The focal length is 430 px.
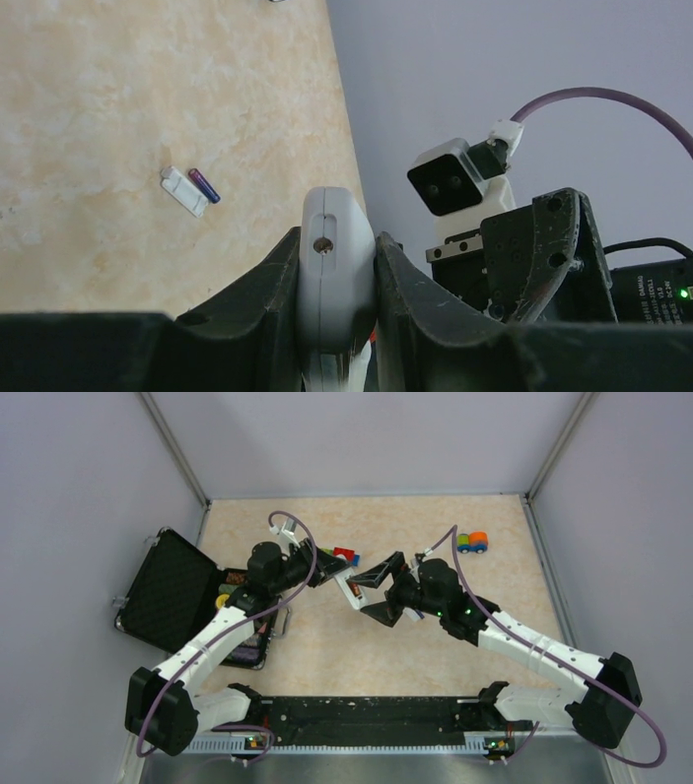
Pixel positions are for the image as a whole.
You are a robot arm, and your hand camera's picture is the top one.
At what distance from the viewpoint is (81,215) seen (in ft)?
1.05

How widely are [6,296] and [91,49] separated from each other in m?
0.20

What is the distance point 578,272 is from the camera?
203 millimetres

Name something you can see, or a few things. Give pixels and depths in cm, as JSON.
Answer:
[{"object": "white back cover", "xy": [182, 191], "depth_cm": 40.9}]

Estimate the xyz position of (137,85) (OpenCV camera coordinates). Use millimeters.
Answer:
(-187, -99, 373)

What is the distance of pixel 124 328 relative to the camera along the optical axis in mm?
33

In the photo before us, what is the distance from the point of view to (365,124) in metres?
0.83

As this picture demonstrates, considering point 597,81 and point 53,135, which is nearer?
point 53,135

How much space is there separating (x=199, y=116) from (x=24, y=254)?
0.21 meters

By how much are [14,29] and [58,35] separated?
1.17 inches

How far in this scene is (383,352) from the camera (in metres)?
0.10

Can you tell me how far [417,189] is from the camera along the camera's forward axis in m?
0.29

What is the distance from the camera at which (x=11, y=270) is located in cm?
27.4

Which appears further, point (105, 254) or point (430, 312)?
point (105, 254)

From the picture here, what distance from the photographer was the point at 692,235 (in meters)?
0.67

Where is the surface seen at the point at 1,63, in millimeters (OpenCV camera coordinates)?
(-232, -90, 277)

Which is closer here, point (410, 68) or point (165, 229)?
point (165, 229)

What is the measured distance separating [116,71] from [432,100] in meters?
0.55
